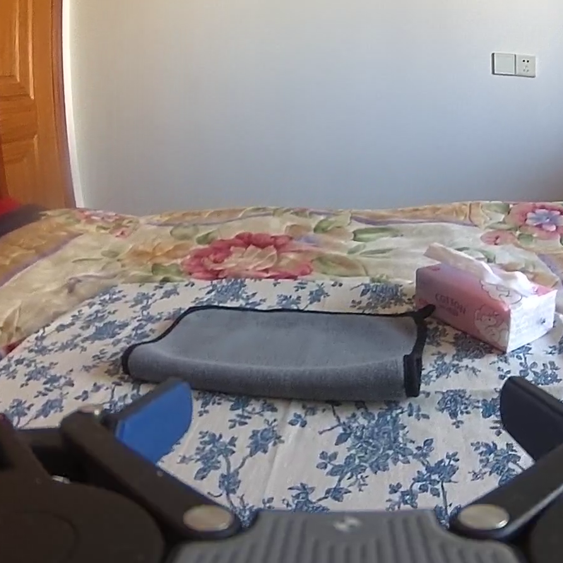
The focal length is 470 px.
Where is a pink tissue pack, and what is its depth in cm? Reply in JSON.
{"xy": [477, 303], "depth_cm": 51.0}
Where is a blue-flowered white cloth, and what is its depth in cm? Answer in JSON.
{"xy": [435, 451], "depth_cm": 34.9}
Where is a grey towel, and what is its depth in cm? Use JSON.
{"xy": [277, 354], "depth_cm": 48.8}
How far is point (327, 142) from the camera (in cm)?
180.0
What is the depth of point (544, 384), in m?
0.430
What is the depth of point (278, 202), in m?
1.912
